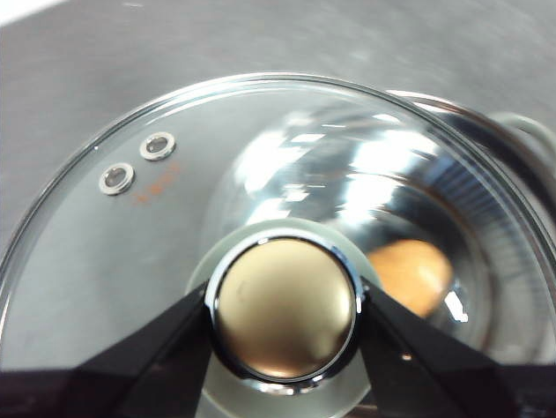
From the lens, point (418, 52) is about 492 millimeters away.
The distance between the camera and point (98, 74) comes out to 479 millimeters.
Point (63, 323) is at a depth of 163 millimeters.
